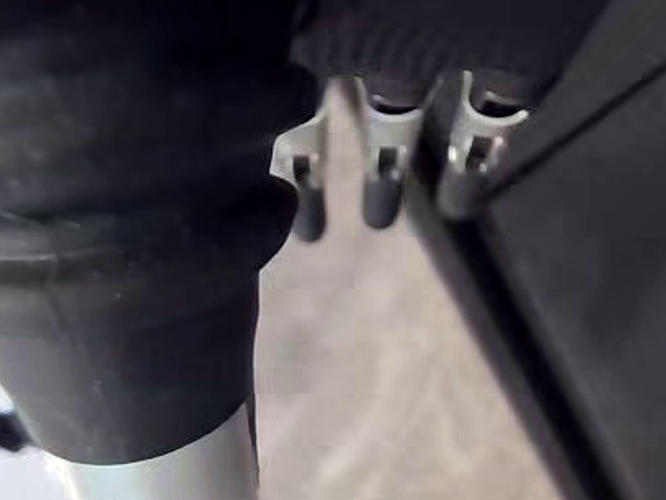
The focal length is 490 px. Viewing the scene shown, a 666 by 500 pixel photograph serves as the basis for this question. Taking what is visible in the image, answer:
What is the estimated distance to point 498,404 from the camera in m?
0.27

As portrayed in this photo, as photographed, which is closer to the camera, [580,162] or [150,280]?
[150,280]

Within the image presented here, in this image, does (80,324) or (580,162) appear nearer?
(80,324)

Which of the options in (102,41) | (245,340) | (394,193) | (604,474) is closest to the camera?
(102,41)

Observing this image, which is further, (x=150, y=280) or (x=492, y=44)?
(x=492, y=44)

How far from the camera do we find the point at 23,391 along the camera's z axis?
6.3cm

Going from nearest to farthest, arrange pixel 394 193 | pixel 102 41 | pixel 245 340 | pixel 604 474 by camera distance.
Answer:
pixel 102 41
pixel 245 340
pixel 394 193
pixel 604 474

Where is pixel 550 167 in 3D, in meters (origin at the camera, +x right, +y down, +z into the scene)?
(0.126, -0.048, 0.286)

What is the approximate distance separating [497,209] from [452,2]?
8.30 inches

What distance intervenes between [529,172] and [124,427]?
0.26 m

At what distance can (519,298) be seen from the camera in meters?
0.28

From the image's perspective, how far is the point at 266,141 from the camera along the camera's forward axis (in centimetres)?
6.5

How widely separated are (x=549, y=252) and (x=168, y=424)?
263 mm

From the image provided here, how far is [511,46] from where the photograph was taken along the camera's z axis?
8.4 centimetres

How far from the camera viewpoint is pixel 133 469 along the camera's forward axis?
2.65 inches

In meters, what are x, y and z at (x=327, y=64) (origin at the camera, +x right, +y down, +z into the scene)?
(-0.001, -0.031, 0.085)

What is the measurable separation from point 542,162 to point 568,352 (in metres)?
0.11

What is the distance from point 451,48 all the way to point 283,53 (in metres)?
0.03

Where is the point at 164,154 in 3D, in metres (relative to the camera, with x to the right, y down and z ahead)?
(-0.018, -0.010, 0.054)

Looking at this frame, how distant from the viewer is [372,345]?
9.46 inches

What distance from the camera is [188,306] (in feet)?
0.20

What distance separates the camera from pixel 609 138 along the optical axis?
303 mm

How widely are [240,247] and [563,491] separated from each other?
29.8 cm
